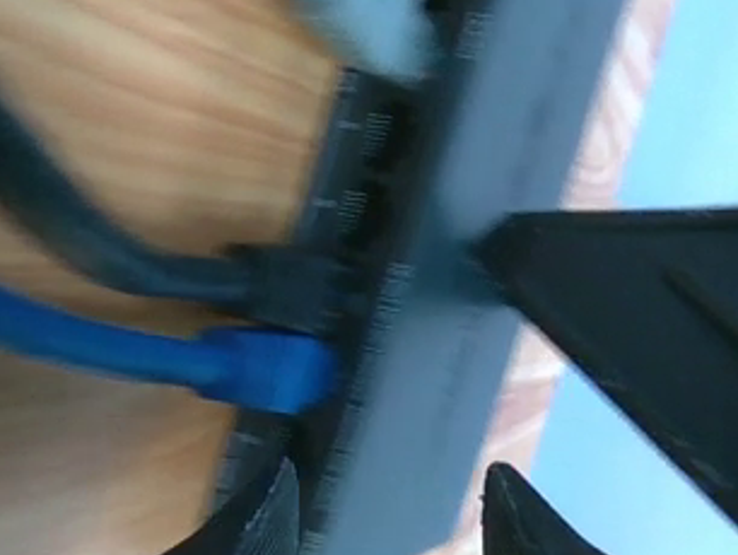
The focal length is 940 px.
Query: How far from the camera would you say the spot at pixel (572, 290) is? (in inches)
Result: 7 inches
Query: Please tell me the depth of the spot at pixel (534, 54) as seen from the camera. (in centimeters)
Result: 19 centimeters
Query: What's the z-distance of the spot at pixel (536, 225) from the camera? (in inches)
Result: 7 inches
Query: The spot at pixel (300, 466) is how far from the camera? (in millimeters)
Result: 169 millimeters
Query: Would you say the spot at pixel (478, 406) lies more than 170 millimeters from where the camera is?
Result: yep
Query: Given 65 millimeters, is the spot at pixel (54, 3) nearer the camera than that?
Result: nope
